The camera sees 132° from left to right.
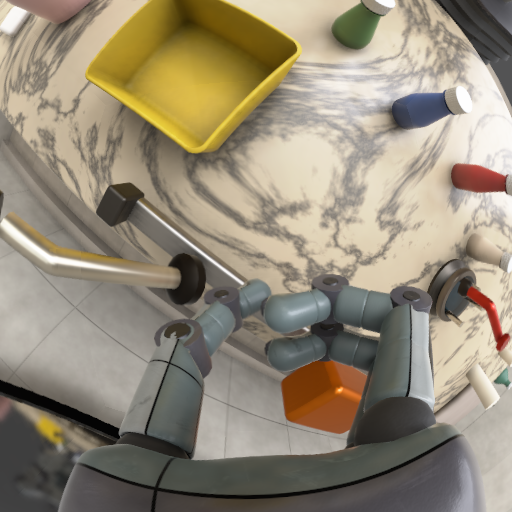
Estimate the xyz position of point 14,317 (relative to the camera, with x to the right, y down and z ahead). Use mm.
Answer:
(-935, 238, 468)

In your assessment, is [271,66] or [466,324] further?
[466,324]

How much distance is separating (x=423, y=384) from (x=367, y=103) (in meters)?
0.28

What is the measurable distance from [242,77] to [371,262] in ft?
0.89

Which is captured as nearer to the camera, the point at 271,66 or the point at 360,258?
the point at 271,66

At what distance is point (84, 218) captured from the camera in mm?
1065

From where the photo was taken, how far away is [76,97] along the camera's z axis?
17.3cm

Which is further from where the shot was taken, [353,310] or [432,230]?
[432,230]

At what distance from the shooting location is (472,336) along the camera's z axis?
0.35 m

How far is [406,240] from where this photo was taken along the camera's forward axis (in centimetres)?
25.7

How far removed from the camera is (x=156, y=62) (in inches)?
6.58

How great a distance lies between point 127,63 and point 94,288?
1116 mm

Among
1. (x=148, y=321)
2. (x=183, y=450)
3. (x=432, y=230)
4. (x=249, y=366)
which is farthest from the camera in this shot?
(x=249, y=366)

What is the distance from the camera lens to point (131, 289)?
114.6cm

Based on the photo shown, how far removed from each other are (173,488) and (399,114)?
315 millimetres

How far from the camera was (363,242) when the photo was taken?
0.26 metres

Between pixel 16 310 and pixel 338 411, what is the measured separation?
1.08 metres

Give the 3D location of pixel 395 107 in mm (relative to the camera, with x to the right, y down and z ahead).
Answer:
(165, -176, 186)

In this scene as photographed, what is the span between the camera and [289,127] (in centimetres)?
20.9

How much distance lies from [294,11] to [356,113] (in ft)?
0.52

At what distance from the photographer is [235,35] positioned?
0.470ft

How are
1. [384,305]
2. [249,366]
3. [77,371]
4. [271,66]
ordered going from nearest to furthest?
[384,305]
[271,66]
[77,371]
[249,366]

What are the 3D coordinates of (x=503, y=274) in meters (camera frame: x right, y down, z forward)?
(0.594, 0.044, 0.292)
